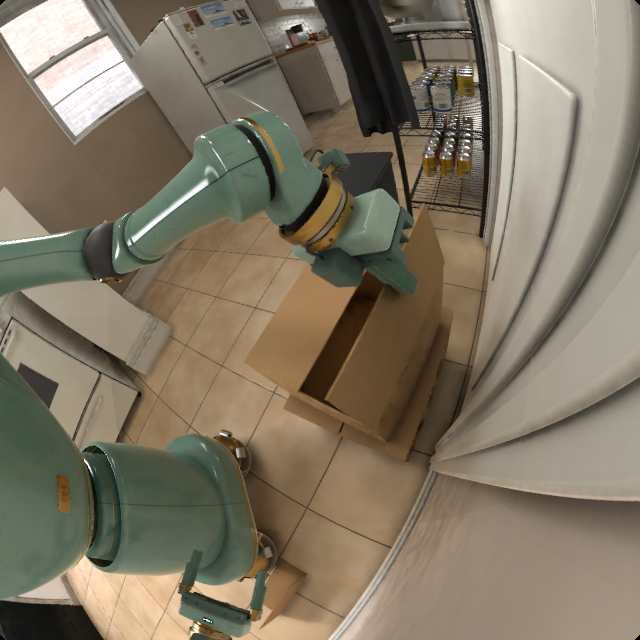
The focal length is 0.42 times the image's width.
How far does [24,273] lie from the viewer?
0.206 metres

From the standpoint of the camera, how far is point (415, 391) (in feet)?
1.730

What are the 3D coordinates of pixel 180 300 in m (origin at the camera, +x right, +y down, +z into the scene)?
(-0.832, -0.116, 1.464)

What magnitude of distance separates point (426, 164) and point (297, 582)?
1.651m

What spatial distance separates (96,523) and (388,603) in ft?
1.701

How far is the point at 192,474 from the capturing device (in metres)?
0.529

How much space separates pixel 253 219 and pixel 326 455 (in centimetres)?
145.0

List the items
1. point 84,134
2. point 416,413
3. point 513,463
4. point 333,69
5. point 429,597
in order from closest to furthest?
1. point 513,463
2. point 429,597
3. point 416,413
4. point 84,134
5. point 333,69

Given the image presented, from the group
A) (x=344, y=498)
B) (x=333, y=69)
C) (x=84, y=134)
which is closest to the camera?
(x=344, y=498)

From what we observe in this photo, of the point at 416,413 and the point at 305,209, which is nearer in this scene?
the point at 305,209

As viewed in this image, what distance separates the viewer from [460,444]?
205 millimetres

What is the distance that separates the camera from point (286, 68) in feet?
6.714

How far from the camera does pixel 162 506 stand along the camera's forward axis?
0.384m

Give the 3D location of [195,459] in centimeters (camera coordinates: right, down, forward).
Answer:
(-34.0, 38.1, 61.8)

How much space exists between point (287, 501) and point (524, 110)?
106.1 cm

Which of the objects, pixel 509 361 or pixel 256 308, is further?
pixel 256 308

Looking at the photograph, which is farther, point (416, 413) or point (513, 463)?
point (416, 413)

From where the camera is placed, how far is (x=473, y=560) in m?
0.093

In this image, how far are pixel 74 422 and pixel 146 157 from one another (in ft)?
5.697

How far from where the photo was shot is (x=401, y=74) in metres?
0.511

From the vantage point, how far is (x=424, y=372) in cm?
54.1

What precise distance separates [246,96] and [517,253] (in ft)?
5.867

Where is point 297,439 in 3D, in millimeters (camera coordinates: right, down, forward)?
(-74, 393, 829)
